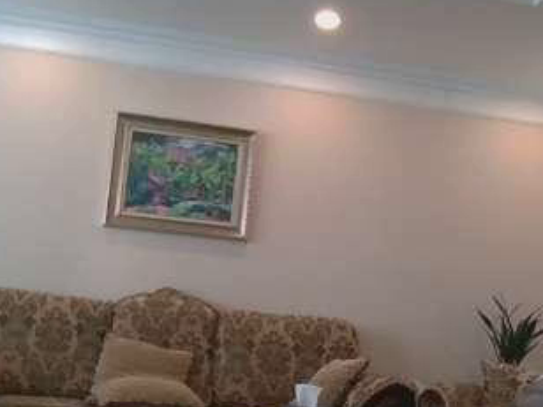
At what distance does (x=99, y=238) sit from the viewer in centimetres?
380.6

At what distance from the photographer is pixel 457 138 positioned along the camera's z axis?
4276 mm

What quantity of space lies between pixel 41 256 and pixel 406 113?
7.461 ft

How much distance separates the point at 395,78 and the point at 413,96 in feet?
0.51

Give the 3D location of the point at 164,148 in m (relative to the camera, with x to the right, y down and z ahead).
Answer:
(-0.592, -0.298, 3.940)

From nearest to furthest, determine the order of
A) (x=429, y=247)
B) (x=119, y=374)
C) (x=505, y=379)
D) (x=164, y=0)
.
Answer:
(x=505, y=379), (x=119, y=374), (x=164, y=0), (x=429, y=247)

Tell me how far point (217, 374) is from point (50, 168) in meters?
1.46

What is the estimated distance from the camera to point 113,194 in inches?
151.71

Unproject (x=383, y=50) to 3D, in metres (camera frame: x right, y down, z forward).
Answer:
(0.646, -0.874, 4.021)

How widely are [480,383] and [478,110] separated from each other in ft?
5.56

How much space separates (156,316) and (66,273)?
595 mm

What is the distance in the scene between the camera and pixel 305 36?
3961mm

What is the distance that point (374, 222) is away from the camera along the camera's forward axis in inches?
160.60

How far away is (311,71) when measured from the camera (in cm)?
418.4

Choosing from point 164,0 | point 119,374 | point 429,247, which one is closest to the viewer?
point 119,374

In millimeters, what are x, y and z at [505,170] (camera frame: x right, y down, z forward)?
(1467, -208, 4289)

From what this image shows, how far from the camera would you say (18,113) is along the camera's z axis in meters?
3.87

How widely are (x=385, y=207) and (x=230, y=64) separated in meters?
1.23

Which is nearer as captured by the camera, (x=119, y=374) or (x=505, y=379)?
(x=505, y=379)

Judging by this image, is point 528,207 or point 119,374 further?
point 528,207

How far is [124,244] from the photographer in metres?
3.82

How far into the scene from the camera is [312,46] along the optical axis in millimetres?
4080

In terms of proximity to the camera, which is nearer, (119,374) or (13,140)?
(119,374)
